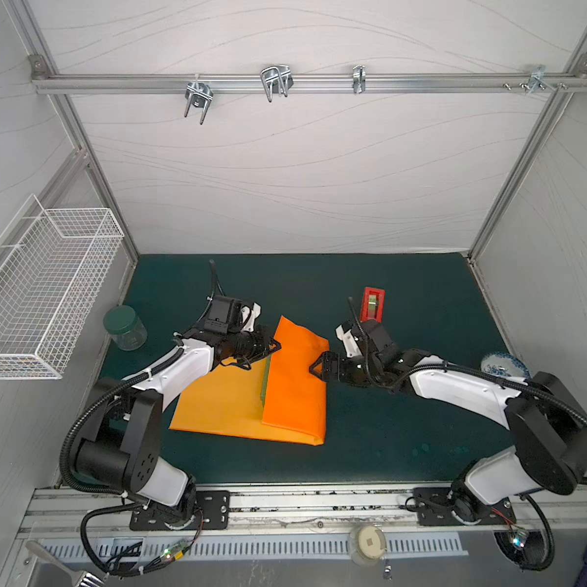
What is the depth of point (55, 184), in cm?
84.3
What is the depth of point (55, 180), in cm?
85.3
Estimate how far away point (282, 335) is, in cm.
91.5
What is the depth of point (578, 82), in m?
0.81
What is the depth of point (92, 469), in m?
0.45
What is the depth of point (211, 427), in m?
0.87
